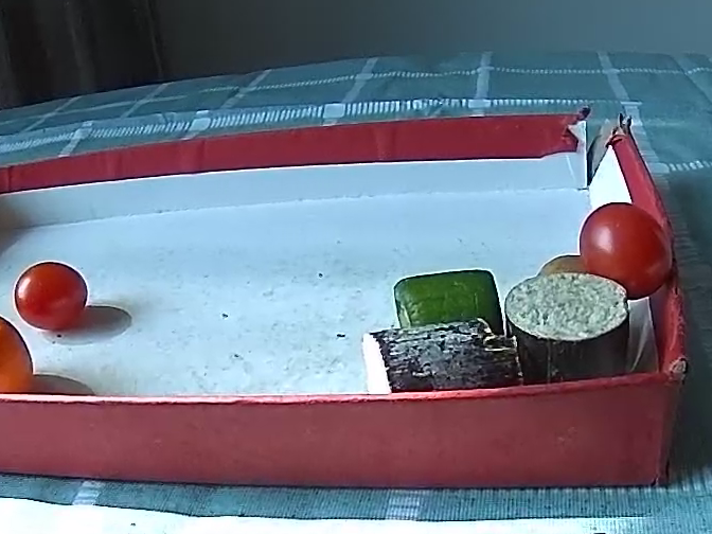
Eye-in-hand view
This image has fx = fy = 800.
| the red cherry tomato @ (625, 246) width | 2.8 cm |
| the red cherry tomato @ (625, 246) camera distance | 20.3 cm |
